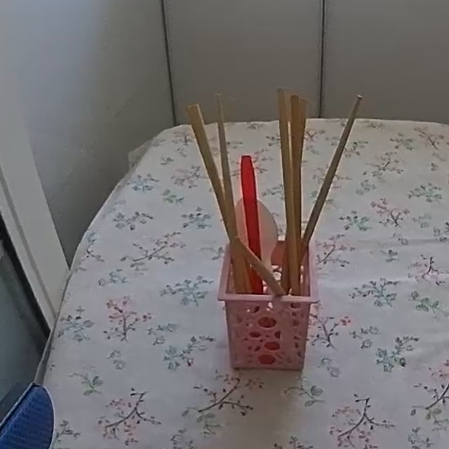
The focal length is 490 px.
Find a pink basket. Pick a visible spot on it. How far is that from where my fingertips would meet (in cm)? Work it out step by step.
Where the fingertips would meet: pixel (258, 370), depth ≈ 13.1 cm
Pink basket: pixel (267, 328), depth ≈ 41.4 cm
Ahead = object depth - fingertip depth = 41.4 - 13.1 = 28.3 cm
Right of the fingertips ≈ 0.7 cm
Down from the fingertips ≈ 3.8 cm
Distance = sqrt(ahead^2 + right^2 + down^2) = sqrt(28.3^2 + 0.7^2 + 3.8^2) = 28.6 cm
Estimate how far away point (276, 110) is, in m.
1.295
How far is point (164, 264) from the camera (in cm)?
56.5
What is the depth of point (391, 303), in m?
0.510
